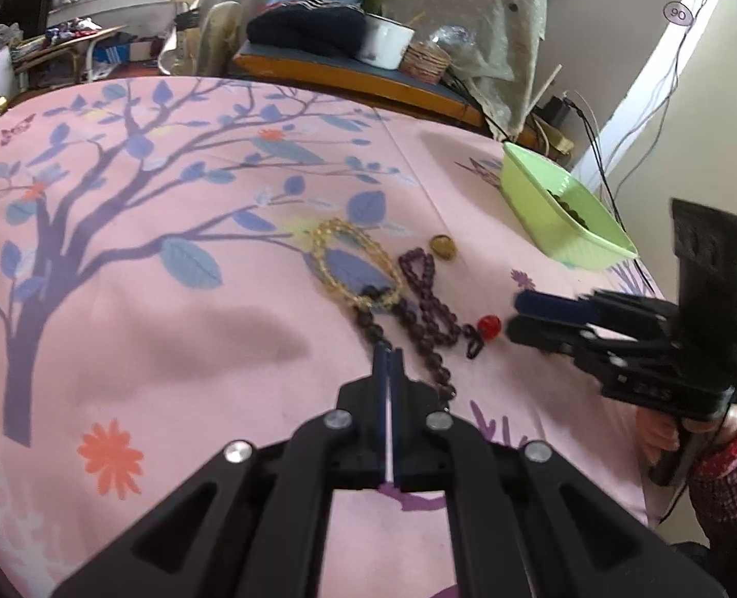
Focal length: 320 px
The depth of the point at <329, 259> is 7.3 in.
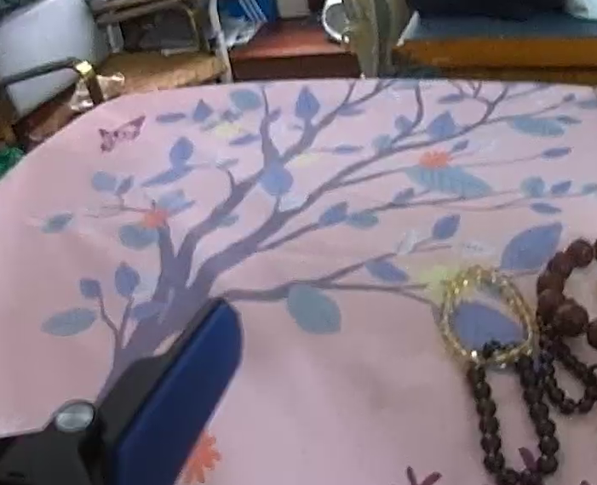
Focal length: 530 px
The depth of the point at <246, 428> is 9.6 in.
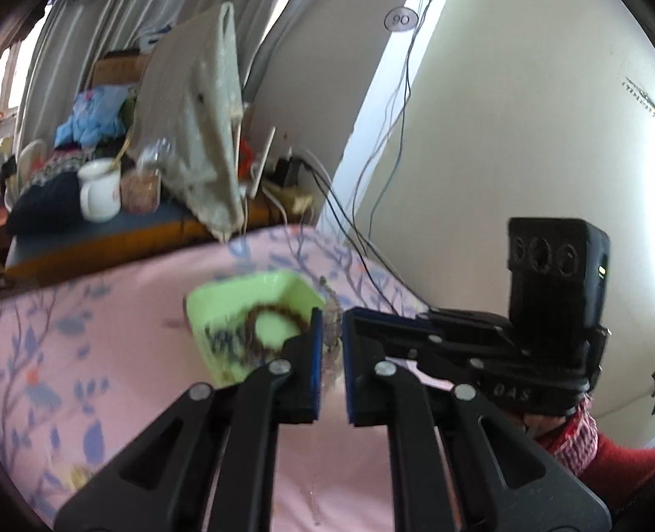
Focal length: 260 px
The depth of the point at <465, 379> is 3.7 in.
